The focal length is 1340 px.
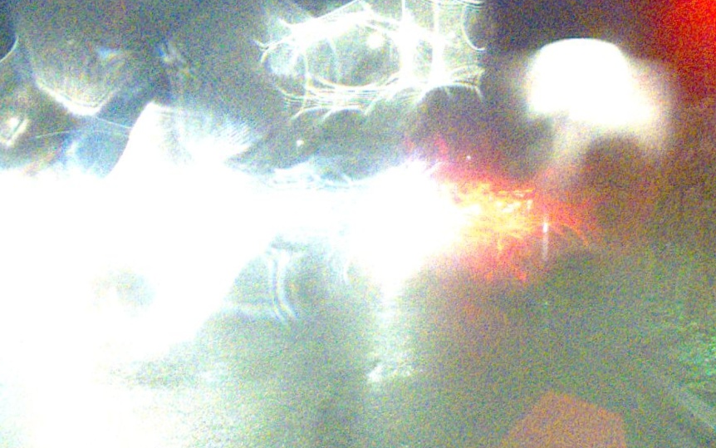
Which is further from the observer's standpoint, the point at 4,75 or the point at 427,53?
the point at 427,53

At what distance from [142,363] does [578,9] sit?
45.7ft

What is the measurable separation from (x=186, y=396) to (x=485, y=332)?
17.9 ft

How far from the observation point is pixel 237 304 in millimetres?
19067

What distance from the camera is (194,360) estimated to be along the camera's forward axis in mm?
12821

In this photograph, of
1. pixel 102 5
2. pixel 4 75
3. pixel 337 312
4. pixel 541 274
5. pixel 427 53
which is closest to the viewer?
pixel 337 312

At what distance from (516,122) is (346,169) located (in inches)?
1831

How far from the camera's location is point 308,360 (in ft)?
41.5

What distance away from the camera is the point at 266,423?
928 centimetres

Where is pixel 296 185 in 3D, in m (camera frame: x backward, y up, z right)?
(-70.85, 1.92, -3.22)

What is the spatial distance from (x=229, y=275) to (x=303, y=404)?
16179 millimetres

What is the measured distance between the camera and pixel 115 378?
11.2m

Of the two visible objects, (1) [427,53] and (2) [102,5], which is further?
(1) [427,53]

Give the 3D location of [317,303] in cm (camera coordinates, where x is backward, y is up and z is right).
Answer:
(-1922, -108, -57)

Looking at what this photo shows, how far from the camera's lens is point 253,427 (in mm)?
9009

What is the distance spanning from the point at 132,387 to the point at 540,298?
10.6 meters

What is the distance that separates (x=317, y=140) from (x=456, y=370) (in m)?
59.0

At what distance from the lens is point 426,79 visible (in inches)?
2768

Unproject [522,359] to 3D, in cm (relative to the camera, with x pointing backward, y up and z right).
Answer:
(-1290, -124, 159)

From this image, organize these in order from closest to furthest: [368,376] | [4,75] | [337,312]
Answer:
[368,376] < [337,312] < [4,75]

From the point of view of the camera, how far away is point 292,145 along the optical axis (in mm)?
70593

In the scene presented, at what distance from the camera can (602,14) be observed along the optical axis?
24.1m

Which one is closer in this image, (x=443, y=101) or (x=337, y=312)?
(x=337, y=312)
